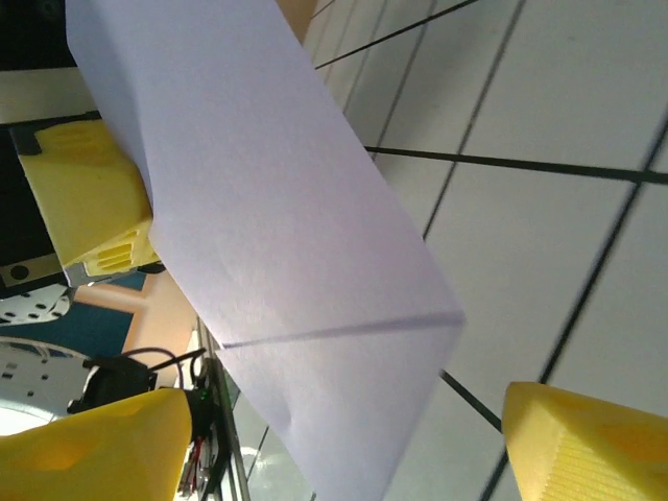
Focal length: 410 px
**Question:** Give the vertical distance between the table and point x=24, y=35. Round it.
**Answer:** 19 centimeters

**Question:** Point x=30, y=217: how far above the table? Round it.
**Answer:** 18 centimeters

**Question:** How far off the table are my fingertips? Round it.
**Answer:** 9 centimeters

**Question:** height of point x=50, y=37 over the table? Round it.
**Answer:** 19 centimeters

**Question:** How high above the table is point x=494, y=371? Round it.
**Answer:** 0 centimeters

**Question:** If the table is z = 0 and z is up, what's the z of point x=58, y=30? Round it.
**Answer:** 19 centimeters

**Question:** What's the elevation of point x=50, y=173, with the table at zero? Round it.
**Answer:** 16 centimeters

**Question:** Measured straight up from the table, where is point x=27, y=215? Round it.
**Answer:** 18 centimeters

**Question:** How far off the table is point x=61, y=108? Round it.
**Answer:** 18 centimeters

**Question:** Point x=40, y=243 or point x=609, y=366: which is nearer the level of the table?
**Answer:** Point x=609, y=366

